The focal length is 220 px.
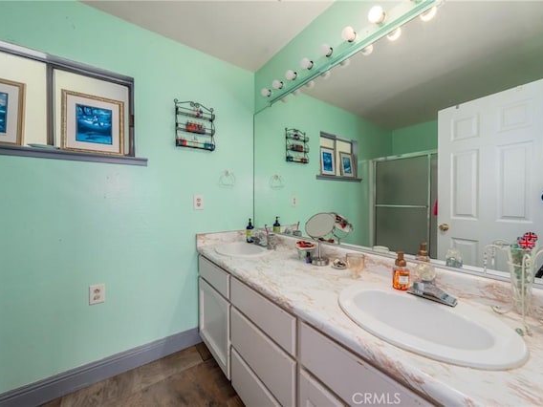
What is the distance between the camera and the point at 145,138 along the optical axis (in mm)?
1531

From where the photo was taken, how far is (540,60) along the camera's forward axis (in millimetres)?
733

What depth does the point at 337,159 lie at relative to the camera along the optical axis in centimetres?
142

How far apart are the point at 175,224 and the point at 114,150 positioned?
626 millimetres

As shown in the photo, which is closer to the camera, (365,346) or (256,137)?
(365,346)

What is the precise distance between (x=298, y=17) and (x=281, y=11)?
4.8 inches

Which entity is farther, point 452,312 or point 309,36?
point 309,36

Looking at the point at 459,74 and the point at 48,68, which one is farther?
the point at 48,68

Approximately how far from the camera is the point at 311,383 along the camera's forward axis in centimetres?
74

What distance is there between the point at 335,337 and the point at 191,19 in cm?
192

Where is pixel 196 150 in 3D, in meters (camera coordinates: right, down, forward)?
(-0.59, -0.42, 1.73)

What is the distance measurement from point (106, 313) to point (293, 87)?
2.00 meters

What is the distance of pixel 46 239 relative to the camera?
1252mm

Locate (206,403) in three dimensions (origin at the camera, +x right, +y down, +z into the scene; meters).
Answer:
(-0.37, 1.12, 1.23)

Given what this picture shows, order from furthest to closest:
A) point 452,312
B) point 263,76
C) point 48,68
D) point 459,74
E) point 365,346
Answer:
point 263,76
point 48,68
point 459,74
point 452,312
point 365,346

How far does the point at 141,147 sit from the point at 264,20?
3.90 ft

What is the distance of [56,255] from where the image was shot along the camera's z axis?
1279mm

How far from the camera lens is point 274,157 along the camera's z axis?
1900 millimetres

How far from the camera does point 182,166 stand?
1.67m

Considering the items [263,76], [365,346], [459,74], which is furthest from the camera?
[263,76]

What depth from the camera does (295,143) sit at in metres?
1.75

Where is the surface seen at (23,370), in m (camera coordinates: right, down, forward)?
(-1.35, 0.91, 1.20)

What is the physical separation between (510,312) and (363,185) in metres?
0.77
